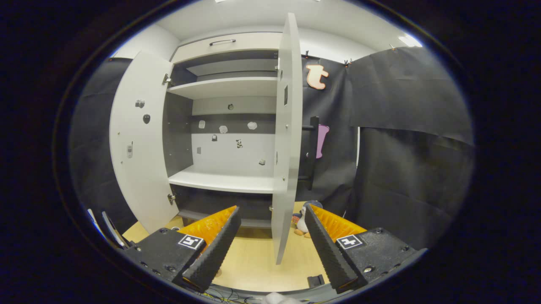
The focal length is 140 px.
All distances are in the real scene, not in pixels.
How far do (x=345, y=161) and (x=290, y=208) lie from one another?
1.017m

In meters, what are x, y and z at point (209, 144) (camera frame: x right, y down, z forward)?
(-0.359, -0.072, 0.734)

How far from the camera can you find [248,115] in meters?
0.713

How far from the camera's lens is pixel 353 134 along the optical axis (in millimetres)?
976

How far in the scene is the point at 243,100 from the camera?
69.1 centimetres

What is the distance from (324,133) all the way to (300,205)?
651mm

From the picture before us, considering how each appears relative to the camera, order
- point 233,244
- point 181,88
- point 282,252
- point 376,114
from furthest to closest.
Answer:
1. point 376,114
2. point 233,244
3. point 181,88
4. point 282,252

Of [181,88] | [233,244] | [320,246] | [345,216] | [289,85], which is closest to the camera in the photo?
[320,246]

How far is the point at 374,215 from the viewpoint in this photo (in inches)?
26.63

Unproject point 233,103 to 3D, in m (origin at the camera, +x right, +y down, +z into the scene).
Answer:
(-0.210, -0.334, 0.691)

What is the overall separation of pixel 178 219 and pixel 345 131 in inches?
55.10

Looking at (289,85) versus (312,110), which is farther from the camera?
(312,110)

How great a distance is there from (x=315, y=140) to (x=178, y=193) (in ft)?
2.190

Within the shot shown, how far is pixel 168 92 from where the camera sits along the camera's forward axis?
39.5 cm

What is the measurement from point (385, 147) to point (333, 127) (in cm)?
44.7

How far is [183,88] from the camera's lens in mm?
414

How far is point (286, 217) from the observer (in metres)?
0.211

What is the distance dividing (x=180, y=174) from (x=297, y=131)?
611mm

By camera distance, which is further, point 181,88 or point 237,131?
point 237,131

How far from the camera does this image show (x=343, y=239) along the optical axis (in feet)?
0.215

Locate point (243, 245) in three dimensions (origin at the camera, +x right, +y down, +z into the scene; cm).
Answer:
(-13.2, 48.9, 50.3)

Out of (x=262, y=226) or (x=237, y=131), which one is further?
(x=237, y=131)

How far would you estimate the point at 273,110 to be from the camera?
2.336 feet
